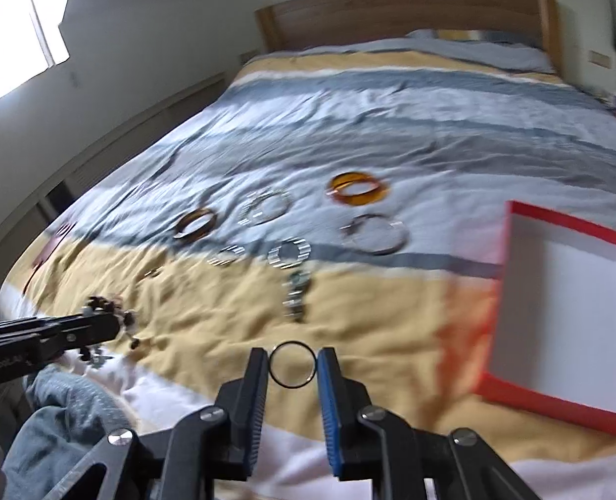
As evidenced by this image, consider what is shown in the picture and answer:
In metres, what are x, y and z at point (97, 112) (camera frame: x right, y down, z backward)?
(-1.072, -0.750, -1.181)

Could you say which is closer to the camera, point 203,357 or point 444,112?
point 203,357

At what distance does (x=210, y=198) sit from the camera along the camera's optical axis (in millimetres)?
482

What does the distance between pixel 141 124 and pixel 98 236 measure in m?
1.315

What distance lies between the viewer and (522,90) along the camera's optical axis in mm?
721

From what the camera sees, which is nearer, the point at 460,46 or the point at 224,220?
the point at 224,220

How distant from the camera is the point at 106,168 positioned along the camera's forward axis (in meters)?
1.310

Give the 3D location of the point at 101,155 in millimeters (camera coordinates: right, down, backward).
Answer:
(-1064, -521, -1267)

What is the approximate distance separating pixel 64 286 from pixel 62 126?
1.171 m

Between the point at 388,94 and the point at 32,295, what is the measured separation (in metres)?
1.019

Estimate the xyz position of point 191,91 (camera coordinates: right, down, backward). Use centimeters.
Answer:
(-76.8, -110.2, -176.2)

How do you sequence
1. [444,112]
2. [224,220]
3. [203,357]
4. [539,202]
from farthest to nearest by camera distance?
[444,112] > [224,220] > [539,202] > [203,357]

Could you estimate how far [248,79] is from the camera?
1.346m

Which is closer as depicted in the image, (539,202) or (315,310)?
(315,310)

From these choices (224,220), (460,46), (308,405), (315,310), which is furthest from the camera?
(460,46)

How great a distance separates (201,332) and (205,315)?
0.075 ft

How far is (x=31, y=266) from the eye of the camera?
53.7 cm

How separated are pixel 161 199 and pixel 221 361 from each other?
418 millimetres

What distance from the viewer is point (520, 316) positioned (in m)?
0.214

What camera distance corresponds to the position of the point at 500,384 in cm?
15.2

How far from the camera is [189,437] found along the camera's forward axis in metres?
0.062

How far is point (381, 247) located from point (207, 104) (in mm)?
2076

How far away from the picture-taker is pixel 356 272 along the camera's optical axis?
294 mm
